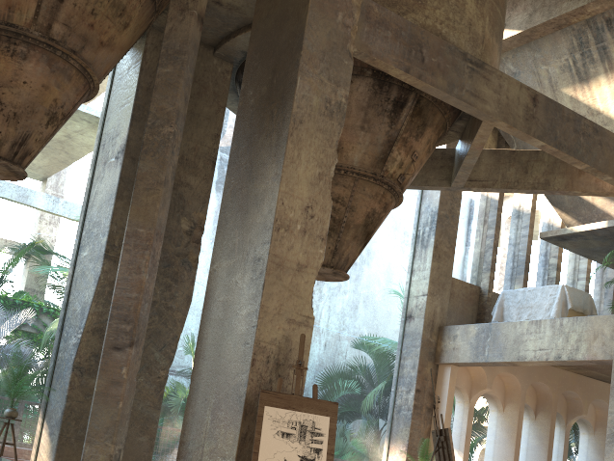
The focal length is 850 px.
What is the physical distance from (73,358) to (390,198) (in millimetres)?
4796

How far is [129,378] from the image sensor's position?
27.3 feet

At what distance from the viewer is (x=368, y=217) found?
11704 millimetres

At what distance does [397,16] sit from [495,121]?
1960 millimetres

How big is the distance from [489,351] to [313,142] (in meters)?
7.98

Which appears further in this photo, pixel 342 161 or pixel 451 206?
pixel 451 206

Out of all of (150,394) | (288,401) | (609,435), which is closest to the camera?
(288,401)

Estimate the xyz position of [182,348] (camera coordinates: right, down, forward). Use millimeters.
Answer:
(-7121, 6757, 47815)

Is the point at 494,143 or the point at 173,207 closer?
the point at 173,207

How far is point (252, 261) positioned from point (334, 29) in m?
2.48

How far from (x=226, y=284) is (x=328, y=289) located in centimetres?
5090

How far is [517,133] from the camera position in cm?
1158

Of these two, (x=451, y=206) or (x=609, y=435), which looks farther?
(x=451, y=206)

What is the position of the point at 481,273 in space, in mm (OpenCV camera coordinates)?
(3452, 877, 17213)

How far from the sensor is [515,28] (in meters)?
16.4

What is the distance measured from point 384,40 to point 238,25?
2.15 meters

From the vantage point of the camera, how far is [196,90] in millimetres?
11741

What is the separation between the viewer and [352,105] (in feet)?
36.9

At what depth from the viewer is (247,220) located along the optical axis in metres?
8.29

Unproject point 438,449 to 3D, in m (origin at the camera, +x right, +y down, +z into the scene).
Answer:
(1.29, 2.15, 8.28)

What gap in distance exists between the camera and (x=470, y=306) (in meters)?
16.9

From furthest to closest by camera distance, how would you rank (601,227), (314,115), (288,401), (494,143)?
(494,143)
(601,227)
(314,115)
(288,401)

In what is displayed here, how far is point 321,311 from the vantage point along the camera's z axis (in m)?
58.4
